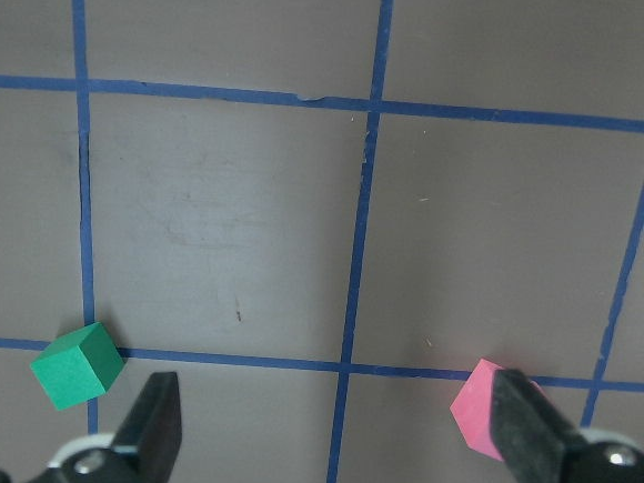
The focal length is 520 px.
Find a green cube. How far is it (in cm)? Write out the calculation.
Position in the image: (80, 365)
Opposite edges: (62, 337), (94, 396)
Size in pixels = sqrt((94 - 62)^2 + (396 - 337)^2) = 67 px
True size ≈ 6.1 cm
Depth = focal length * true size / size in pixels = 520 * 6.1 / 67 = 47.3 cm
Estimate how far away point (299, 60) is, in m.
0.413
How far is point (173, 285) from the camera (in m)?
0.466
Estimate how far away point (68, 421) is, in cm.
50.5
